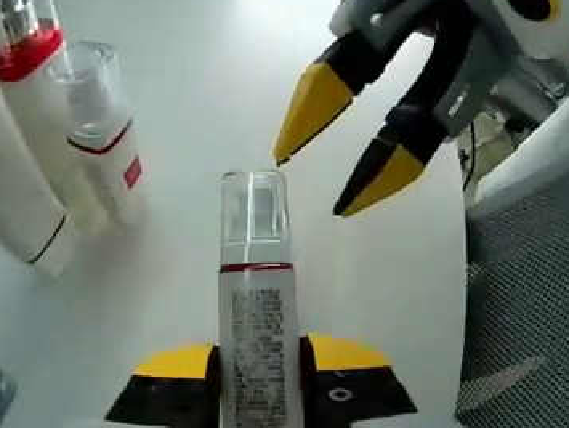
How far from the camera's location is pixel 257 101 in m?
0.286

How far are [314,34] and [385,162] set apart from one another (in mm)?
290

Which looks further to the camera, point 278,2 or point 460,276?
point 278,2

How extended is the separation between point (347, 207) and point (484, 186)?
0.647 ft

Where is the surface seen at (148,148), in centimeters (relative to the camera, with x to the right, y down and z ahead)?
(-10.4, -4.9, 24.0)

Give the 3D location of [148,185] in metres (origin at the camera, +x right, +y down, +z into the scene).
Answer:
(-0.095, -0.019, 0.224)

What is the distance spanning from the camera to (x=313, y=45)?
35.4cm

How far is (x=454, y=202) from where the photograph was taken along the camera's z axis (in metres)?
0.265

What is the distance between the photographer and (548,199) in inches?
7.70

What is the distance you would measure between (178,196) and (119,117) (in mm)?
91

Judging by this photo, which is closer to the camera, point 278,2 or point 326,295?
point 326,295

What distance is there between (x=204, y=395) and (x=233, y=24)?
39.1 centimetres

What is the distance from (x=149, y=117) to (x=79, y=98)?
0.473ft

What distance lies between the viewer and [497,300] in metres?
0.211

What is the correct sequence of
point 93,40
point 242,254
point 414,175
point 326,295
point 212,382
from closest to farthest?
1. point 212,382
2. point 242,254
3. point 414,175
4. point 326,295
5. point 93,40

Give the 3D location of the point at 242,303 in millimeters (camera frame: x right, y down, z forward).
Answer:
(-14, 30, 111)

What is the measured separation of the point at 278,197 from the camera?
130 millimetres

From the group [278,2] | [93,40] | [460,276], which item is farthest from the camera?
[278,2]

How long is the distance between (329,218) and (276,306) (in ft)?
0.434

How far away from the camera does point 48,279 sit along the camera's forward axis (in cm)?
17.4

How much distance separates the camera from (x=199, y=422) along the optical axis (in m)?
0.066

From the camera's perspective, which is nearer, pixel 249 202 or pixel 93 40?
pixel 249 202

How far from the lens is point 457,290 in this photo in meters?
0.221
